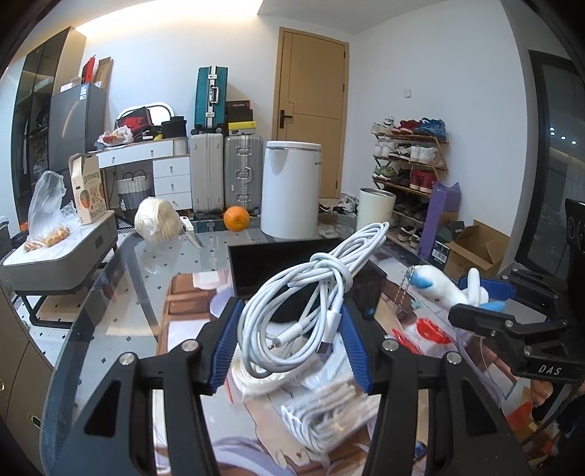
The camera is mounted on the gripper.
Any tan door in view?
Yes.
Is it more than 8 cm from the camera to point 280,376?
Yes.
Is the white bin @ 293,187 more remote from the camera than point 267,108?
No.
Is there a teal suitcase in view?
Yes.
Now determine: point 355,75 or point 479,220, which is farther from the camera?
point 355,75
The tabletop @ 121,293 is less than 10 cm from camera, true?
No.
